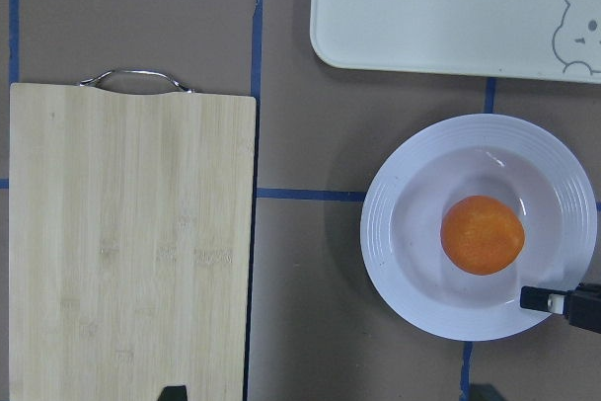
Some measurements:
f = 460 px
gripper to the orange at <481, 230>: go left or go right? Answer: Right.
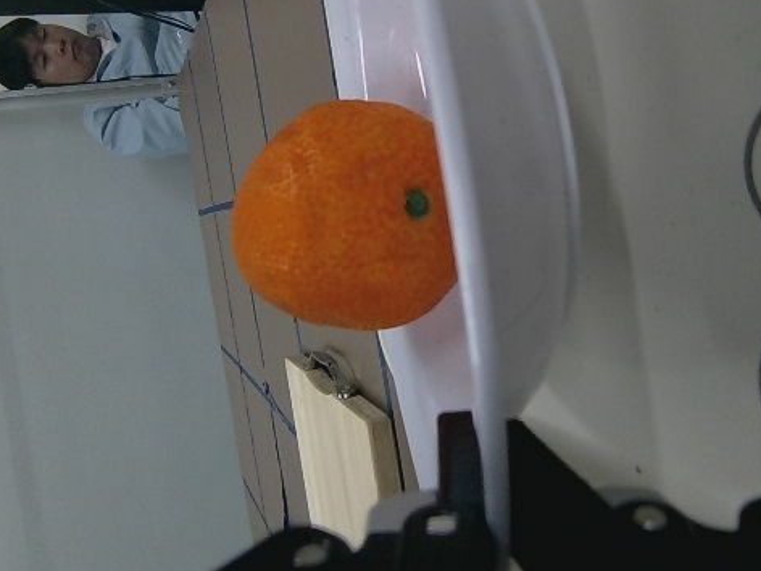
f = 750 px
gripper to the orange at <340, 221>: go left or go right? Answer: Left.
